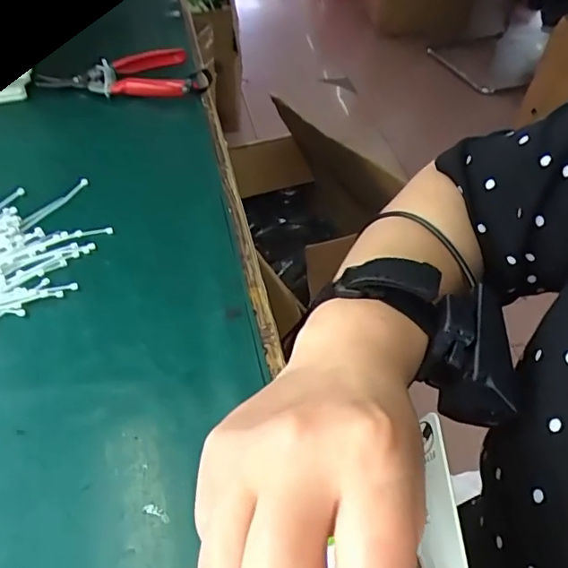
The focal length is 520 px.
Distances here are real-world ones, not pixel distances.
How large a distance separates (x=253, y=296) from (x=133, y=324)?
0.085 metres

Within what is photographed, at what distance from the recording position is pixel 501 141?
31.8cm

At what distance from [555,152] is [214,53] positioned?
1375mm

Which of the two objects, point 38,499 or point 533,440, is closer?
point 533,440

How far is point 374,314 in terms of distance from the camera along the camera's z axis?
24.0cm

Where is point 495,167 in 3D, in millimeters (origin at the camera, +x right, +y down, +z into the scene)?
(123, -68, 305)

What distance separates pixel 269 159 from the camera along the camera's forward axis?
136.1cm

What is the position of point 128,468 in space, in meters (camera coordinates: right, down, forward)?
(-0.085, 0.100, 0.286)

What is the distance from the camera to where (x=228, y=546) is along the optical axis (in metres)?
0.151

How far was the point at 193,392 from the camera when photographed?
31.5cm

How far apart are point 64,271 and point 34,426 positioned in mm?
118

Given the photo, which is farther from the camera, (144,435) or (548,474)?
(144,435)

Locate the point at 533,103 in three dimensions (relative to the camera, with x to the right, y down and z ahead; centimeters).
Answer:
(98.1, -71.0, 205.9)

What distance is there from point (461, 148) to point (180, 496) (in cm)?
26.6

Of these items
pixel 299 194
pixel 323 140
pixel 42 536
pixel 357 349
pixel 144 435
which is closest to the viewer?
pixel 357 349

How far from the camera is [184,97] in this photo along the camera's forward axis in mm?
550

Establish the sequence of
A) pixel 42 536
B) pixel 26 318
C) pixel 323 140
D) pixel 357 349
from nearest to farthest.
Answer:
pixel 357 349 < pixel 42 536 < pixel 26 318 < pixel 323 140

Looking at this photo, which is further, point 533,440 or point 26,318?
point 26,318

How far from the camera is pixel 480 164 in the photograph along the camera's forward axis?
31.6cm

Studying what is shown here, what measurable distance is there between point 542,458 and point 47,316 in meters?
0.301

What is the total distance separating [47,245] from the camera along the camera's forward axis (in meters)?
0.390

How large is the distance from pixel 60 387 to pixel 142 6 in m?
0.560

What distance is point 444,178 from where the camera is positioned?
334 mm
